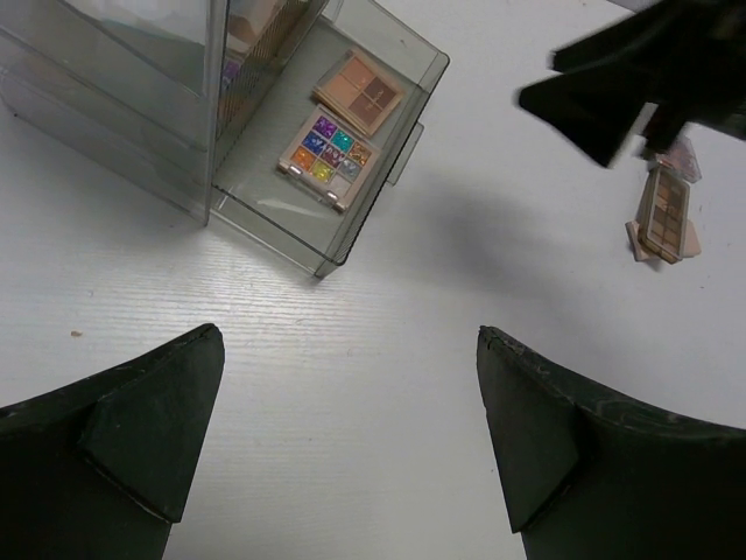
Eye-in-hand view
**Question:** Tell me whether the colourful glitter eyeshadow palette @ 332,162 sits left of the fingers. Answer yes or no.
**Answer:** yes

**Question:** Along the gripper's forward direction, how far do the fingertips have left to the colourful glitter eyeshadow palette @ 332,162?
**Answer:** Something like 10.1 in.

